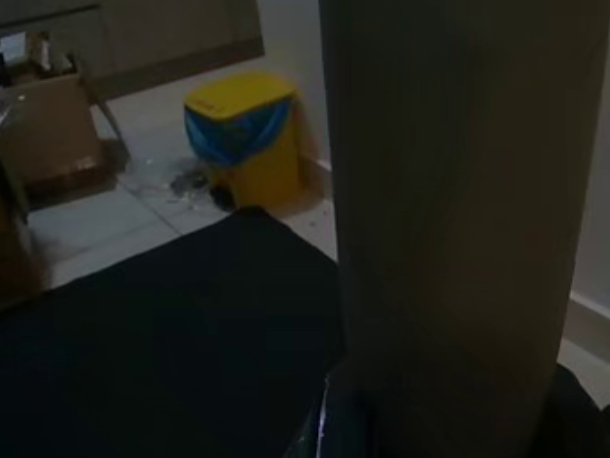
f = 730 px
1. What distance separates point (424, 376) from the camera (cm)?
7.1 centimetres.
2. Give an estimate of the distance between point (465, 283) and point (342, 206). I need it in cm.
1.5 centimetres.
3. How far back from the lens is point (430, 444) (cm)?
7.5 centimetres.
4. what is distance of point (491, 378) to the camera
I need it in cm.
7.0 centimetres.
5. how far is it point (430, 444) to point (491, 378)
I need it in cm.
1.1 centimetres.
